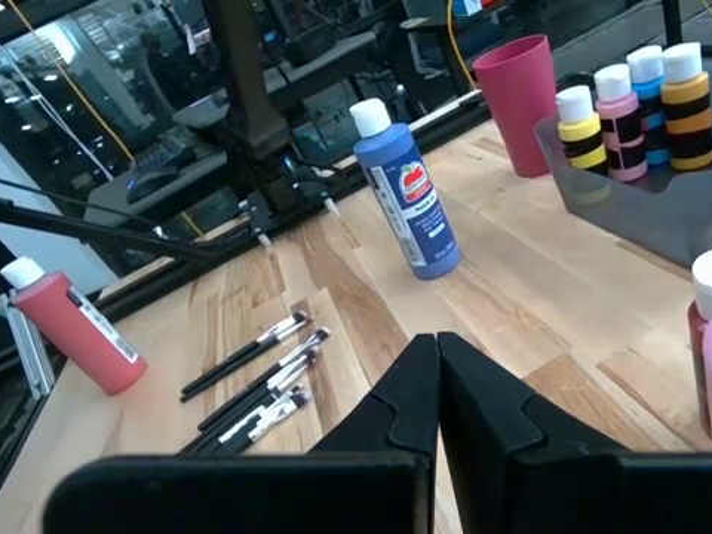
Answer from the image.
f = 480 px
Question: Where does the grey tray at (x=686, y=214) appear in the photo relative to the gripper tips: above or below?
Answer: The grey tray at (x=686, y=214) appears above the gripper tips in the photo.

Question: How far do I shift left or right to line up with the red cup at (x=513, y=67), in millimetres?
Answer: Estimate: 100 mm right.

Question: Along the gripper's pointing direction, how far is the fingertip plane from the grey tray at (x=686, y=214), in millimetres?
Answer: 202 mm more.

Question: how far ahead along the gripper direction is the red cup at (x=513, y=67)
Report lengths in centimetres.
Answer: 40.4 cm along the approach axis.

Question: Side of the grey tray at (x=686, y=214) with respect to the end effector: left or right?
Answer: The answer is right.

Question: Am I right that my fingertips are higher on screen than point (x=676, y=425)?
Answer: Yes.

